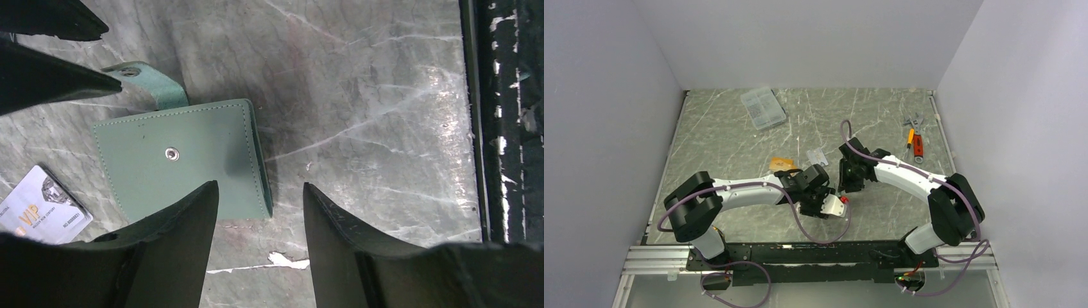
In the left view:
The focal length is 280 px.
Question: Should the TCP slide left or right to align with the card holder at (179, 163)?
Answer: I'd say left.

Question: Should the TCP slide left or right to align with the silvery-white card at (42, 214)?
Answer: I'd say left.

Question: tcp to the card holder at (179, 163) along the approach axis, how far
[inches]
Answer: 0.9 inches from the fingertips.

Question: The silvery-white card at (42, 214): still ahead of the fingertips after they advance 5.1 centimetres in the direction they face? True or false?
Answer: false

